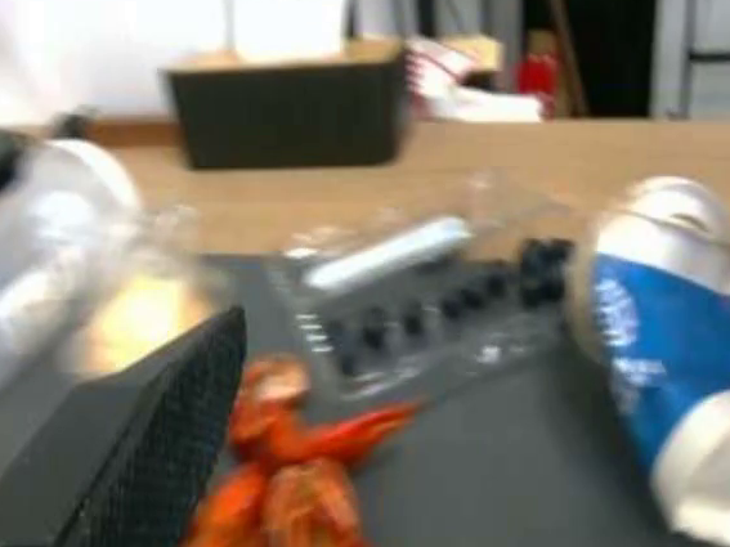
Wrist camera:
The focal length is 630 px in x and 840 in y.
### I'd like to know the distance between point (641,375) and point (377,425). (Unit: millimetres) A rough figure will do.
128

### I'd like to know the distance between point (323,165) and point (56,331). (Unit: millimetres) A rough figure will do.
270

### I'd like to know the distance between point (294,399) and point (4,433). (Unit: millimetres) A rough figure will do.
172

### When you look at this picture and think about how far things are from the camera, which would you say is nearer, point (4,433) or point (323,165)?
point (4,433)

